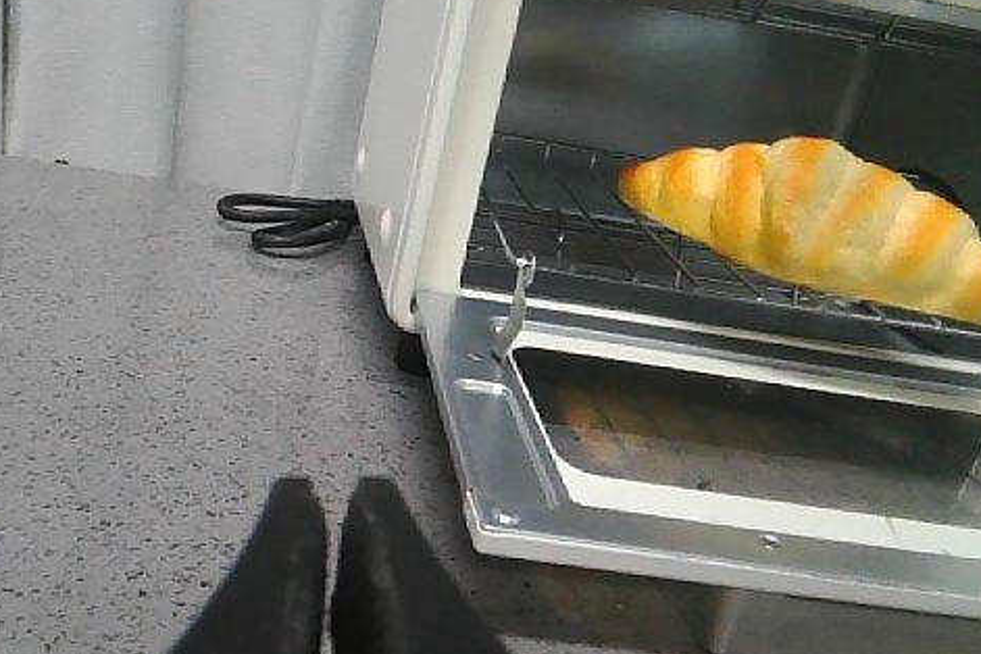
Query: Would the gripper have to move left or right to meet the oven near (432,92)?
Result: right
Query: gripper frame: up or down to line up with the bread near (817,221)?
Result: down
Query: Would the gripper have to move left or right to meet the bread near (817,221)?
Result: right
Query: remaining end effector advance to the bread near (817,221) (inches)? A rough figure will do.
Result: ~10 inches
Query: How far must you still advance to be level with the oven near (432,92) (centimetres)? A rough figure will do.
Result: ~29 centimetres
